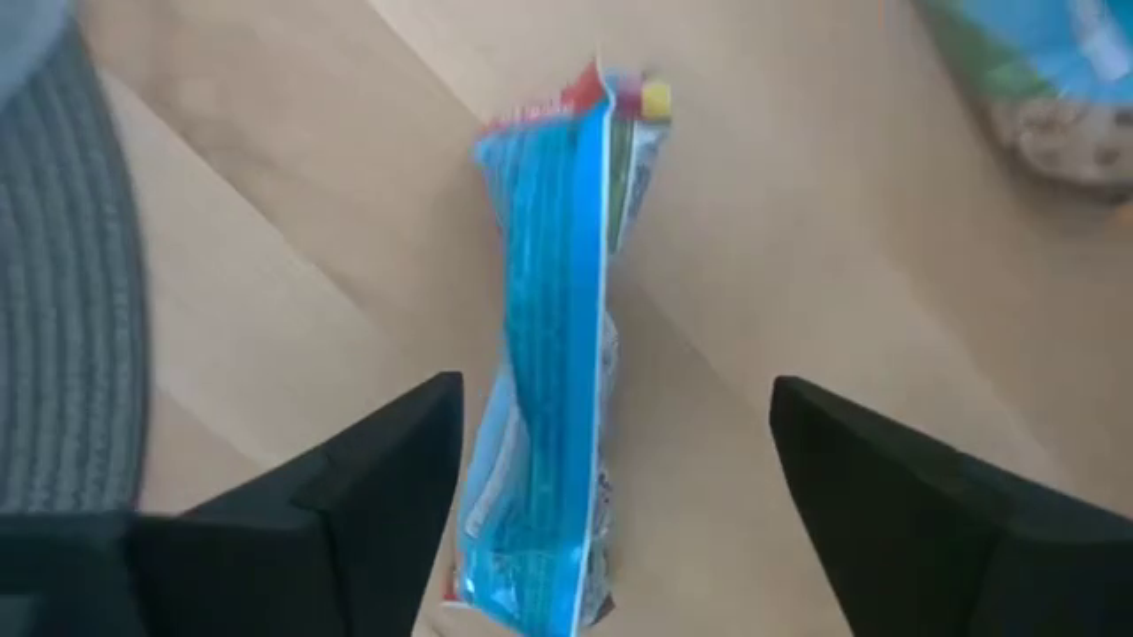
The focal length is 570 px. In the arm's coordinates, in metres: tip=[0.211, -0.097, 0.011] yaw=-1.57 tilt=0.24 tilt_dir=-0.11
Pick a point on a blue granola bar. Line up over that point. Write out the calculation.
Blue granola bar: pixel (539, 354)
Spot straight below the gripper: (607, 379)
Offset right in the picture: about -0.016 m
Offset up in the picture: about 0.012 m
Picture right, in the arm's axes = (cos(yaw), sin(yaw)) = (cos(-1.57), sin(-1.57)) = (0.001, -1.000)
Picture up, in the arm's axes = (-sin(yaw), cos(yaw)) = (1.000, 0.001)
Move = offset right * picture right + offset up * picture up = -0.016 * (0.001, -1.000) + 0.012 * (1.000, 0.001) = (0.012, 0.016) m
Target = tip + move = (0.211, -0.097) + (0.012, 0.016) = (0.223, -0.081) m
Length of the move = sqrt(0.012^2 + 0.016^2) = 0.02000 m
Lined up before the move (within 0.02 m)? 0.02000 >= 0.02, so no
